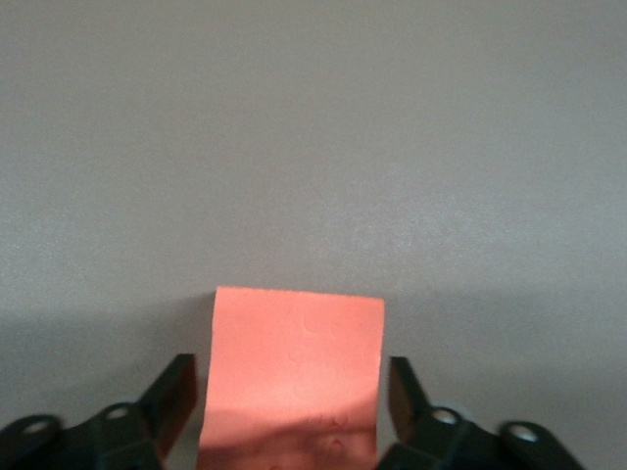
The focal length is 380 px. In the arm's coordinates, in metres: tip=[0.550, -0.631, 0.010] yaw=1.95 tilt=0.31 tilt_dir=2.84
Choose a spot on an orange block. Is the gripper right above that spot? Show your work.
Orange block: pixel (297, 354)
Spot straight below the gripper: (292, 382)
Offset right in the picture ~ -0.005 m
Offset up in the picture ~ 0.018 m
Picture right, in the arm's axes = (cos(yaw), sin(yaw)) = (cos(1.95), sin(1.95)) = (-0.370, 0.929)
Picture up, in the arm's axes = (-sin(yaw), cos(yaw)) = (-0.929, -0.370)
Move = offset right * picture right + offset up * picture up = -0.005 * (-0.370, 0.929) + 0.018 * (-0.929, -0.370) = (-0.015, -0.011) m
Target = tip + move = (0.550, -0.631) + (-0.015, -0.011) = (0.535, -0.642) m
Length of the move = sqrt((-0.015)**2 + (-0.011)**2) = 0.019 m
Lined up (within 0.02 m)? 0.019 < 0.02, so yes
